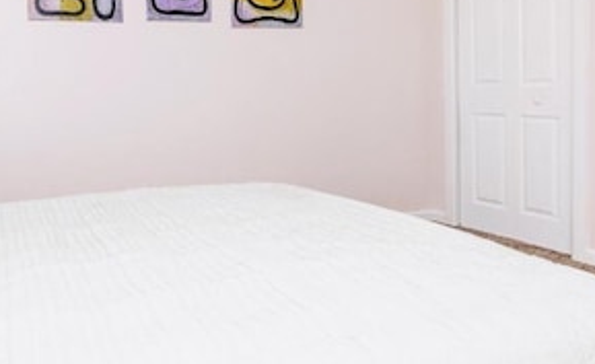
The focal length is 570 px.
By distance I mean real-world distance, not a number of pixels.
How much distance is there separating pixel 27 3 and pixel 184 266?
7.41ft

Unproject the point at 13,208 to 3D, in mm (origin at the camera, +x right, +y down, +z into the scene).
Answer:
(-927, 89, 1740)

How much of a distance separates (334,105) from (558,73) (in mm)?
1311

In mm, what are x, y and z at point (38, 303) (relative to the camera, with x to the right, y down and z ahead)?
(-460, 213, 970)

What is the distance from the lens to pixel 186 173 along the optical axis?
3.36 meters

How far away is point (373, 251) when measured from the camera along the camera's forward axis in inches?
50.9

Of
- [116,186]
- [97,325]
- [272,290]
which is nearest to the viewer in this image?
[97,325]

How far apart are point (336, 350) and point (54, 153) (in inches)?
101

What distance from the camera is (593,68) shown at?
3.34 m

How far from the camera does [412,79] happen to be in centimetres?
421

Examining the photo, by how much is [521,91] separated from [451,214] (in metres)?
1.03

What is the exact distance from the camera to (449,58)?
4.14m

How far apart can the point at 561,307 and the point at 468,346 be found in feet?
0.76

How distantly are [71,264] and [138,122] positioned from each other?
2084 millimetres

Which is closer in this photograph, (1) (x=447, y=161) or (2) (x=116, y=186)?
(2) (x=116, y=186)

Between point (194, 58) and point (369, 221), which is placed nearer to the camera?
point (369, 221)

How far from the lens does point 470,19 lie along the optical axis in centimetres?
400

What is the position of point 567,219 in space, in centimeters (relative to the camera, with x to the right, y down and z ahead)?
(152, 18, 364)

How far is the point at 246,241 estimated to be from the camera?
139 cm

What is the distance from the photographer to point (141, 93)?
124 inches

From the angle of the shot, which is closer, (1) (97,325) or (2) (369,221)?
(1) (97,325)

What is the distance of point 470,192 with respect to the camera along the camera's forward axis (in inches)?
167

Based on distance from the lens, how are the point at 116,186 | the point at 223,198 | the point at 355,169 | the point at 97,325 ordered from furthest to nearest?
the point at 355,169
the point at 116,186
the point at 223,198
the point at 97,325
